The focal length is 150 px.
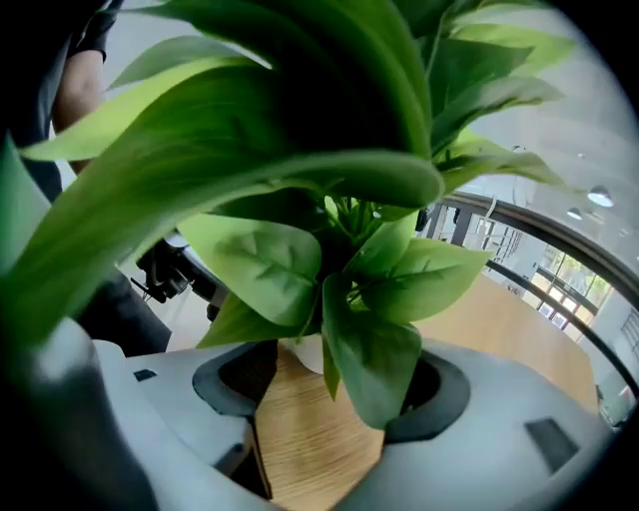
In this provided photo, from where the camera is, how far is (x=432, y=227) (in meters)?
0.67
